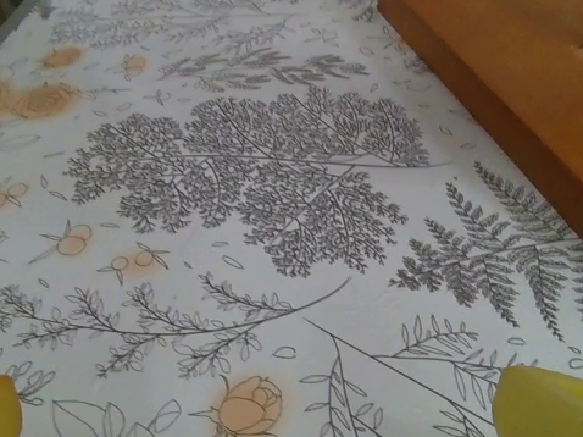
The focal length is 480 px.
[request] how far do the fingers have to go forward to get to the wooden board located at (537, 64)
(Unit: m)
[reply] 0.142
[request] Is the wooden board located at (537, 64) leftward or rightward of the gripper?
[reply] right
